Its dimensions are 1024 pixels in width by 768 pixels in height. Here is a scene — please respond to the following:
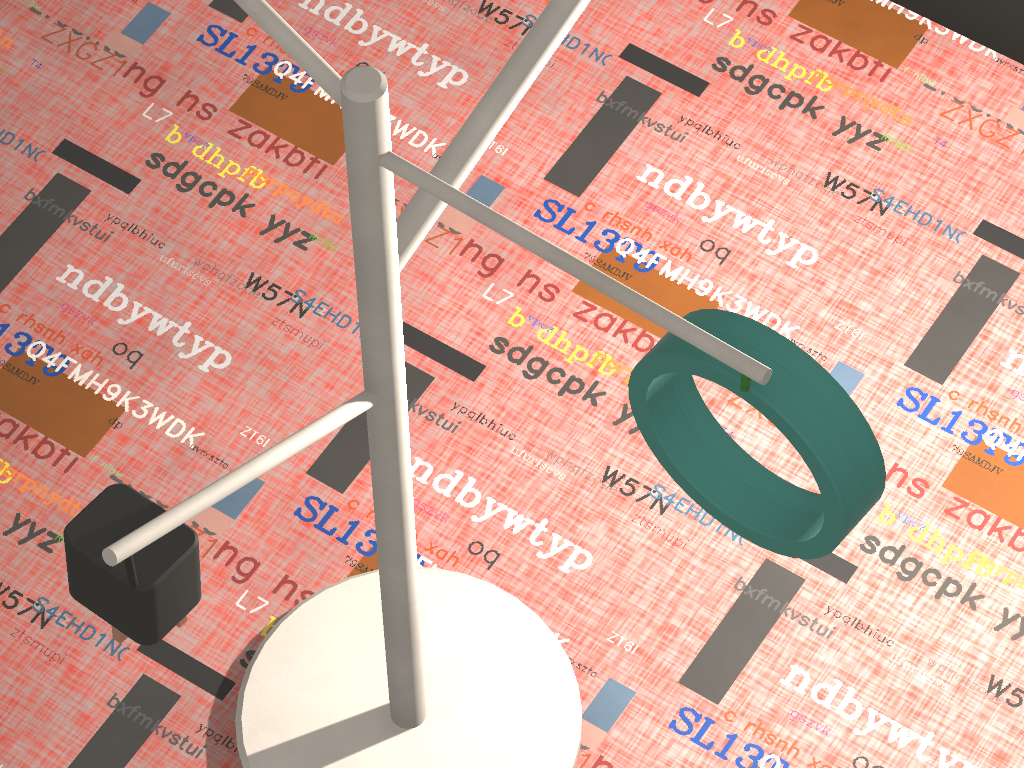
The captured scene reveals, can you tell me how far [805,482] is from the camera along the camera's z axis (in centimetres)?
162.2

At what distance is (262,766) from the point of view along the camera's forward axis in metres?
1.527

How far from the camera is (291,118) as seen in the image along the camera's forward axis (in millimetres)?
1743

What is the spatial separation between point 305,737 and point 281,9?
1.398 feet

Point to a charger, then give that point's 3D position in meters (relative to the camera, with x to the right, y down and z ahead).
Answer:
[153, 564], at (-0.127, 0.064, 1.240)

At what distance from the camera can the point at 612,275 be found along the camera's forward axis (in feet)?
5.538

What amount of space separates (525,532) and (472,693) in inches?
3.76

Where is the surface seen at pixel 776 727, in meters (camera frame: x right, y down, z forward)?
(0.117, 0.152, 1.551)

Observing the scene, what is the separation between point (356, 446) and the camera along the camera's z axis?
1.635m

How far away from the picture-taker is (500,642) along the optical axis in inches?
61.43

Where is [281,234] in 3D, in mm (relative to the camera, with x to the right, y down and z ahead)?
(-112, -73, 1703)

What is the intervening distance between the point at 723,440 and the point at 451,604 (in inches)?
14.56

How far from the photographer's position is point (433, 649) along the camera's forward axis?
61.37 inches

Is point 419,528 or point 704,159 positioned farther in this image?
point 704,159

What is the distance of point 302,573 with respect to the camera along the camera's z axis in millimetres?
1597

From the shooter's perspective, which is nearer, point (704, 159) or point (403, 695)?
point (403, 695)

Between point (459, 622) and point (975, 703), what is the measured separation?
0.233 m

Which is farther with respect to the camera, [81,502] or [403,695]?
[81,502]
